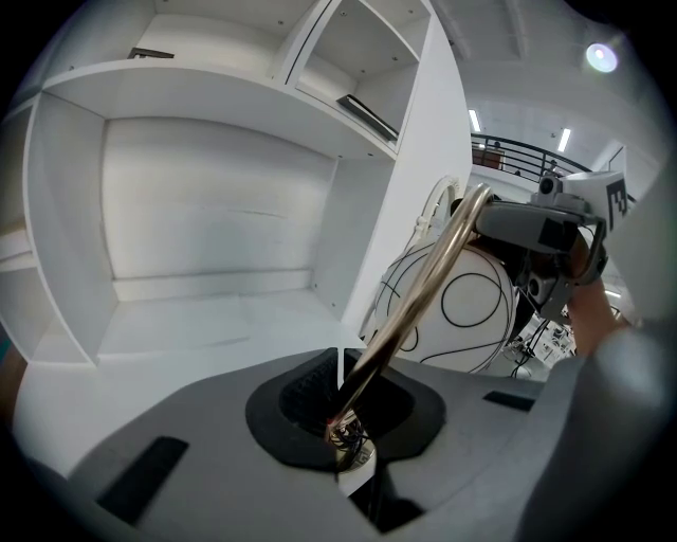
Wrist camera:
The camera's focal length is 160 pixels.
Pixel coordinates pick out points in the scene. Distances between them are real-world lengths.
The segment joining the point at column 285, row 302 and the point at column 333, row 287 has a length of 178 mm.
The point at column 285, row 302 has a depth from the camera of 534 mm.
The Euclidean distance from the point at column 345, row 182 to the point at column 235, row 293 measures 511 mm.
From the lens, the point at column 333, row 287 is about 542 mm away.
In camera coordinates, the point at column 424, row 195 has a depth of 944 mm.
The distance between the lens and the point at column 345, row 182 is 464 mm.
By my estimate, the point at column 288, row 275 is 589 mm from the camera.
